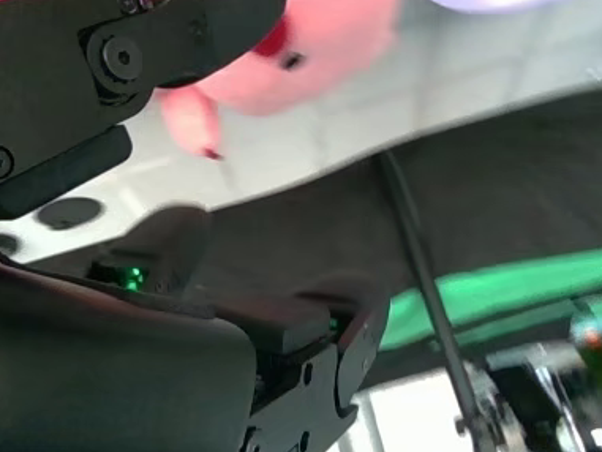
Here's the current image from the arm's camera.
1. whether point <27, 120> is farther from the viewer than point <530, 316>
no
2. Compute the depth of point <73, 71> in camera coordinates. (Unit: m)
0.084 m
3. Estimate depth: point <452, 86>. (Unit: m)
0.515 m
4. what is distance of point <349, 215> to the camera
(Unit: m)
0.861 m
